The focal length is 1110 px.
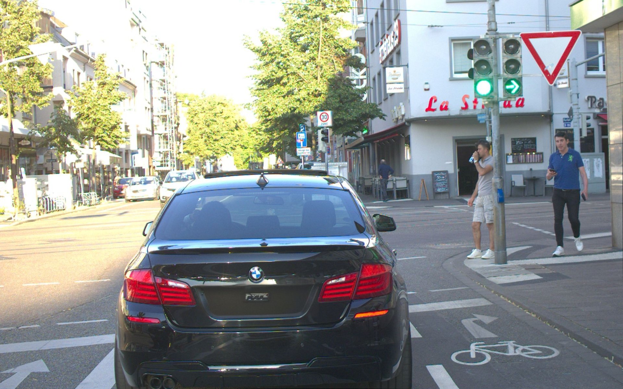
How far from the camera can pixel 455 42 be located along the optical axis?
4423cm

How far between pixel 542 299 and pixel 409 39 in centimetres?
3579

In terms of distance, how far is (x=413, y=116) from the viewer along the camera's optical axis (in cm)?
4697

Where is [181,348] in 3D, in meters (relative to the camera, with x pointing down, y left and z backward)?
(0.87, 0.71, -6.13)

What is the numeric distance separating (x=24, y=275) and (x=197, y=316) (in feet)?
34.8

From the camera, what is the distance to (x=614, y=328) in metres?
9.32

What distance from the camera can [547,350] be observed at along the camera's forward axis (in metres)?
8.67

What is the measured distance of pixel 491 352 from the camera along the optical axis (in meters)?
8.77

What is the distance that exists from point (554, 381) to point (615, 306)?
3290 millimetres

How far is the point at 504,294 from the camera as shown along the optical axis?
12268 mm

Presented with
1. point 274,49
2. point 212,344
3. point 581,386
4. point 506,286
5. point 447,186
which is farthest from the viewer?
point 274,49

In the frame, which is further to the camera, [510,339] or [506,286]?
[506,286]

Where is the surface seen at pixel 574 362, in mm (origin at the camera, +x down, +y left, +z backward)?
(1248, -1938, -8115)

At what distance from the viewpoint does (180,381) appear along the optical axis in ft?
19.9

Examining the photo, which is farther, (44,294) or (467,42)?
(467,42)

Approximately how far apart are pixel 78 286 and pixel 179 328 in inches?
349

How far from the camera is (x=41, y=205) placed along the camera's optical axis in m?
44.3

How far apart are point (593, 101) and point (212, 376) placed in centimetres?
4112

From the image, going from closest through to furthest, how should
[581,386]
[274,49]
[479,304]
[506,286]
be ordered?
[581,386]
[479,304]
[506,286]
[274,49]

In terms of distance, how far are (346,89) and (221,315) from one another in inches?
1668

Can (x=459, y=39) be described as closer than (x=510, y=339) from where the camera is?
No

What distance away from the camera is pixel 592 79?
45.1 meters

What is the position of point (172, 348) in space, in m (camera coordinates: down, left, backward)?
(0.86, 0.75, -6.12)
